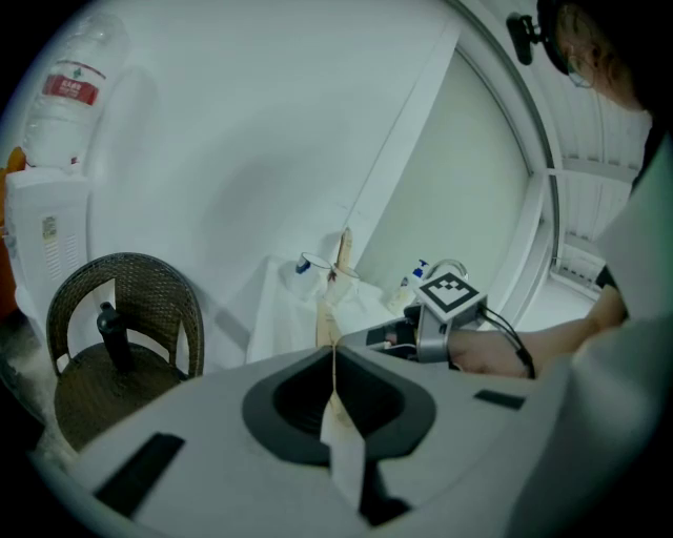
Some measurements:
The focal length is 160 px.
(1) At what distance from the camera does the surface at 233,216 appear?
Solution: Approximately 348 mm
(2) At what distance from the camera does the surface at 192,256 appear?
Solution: Approximately 346 mm
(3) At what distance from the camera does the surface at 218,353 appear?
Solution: Approximately 465 mm
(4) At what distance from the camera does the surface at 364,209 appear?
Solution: Approximately 434 mm
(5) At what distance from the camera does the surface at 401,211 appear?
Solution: Approximately 636 mm
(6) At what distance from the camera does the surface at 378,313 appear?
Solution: Approximately 464 mm
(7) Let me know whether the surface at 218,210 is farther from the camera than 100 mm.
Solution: Yes
